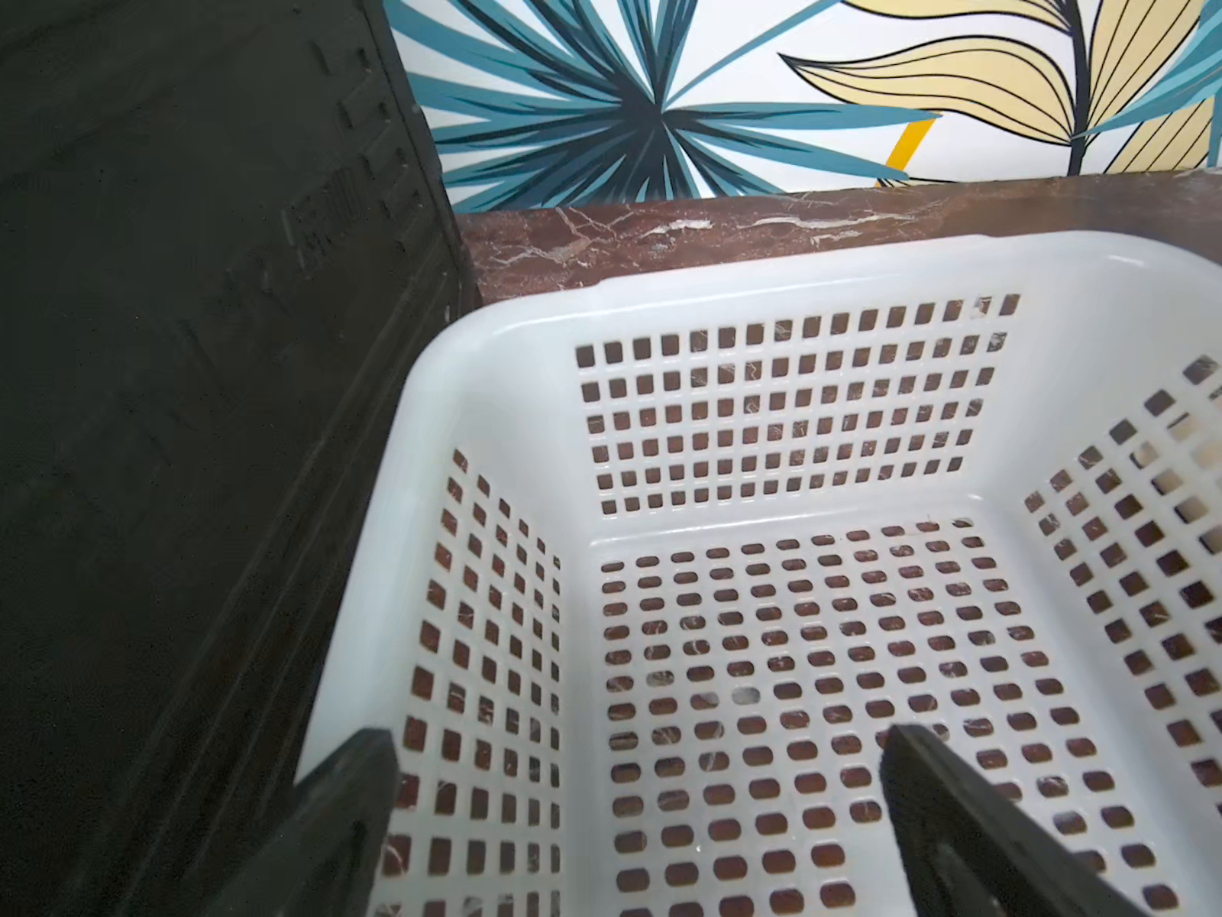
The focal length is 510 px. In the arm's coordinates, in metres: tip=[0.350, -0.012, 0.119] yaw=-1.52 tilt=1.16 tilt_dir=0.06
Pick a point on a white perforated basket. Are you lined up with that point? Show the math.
White perforated basket: pixel (967, 485)
Where the gripper would land, going straight down: (646, 821)
Error right in the picture ≈ 0.149 m
Error up in the picture ≈ 0.117 m
Picture right, in the arm's axes = (cos(yaw), sin(yaw)) = (cos(-1.52), sin(-1.52)) = (0.051, -0.999)
Picture up, in the arm's axes = (-sin(yaw), cos(yaw)) = (0.999, 0.051)
Move = error right · picture right + error up · picture up = 0.149 · (0.051, -0.999) + 0.117 · (0.999, 0.051) = (0.124, -0.143) m
Target = tip + move = (0.350, -0.012) + (0.124, -0.143) = (0.474, -0.155) m
Length of the move = √(0.124² + (-0.143)²) = 0.189 m
Lined up (within 0.02 m)? 0.189 ≥ 0.02, so no
